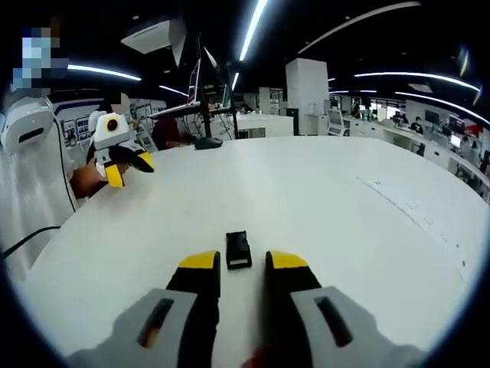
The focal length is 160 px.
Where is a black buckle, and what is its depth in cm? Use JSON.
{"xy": [239, 249], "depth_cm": 12.9}
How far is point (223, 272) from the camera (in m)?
0.12
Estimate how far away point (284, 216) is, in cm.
18.0
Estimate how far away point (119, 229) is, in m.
0.17
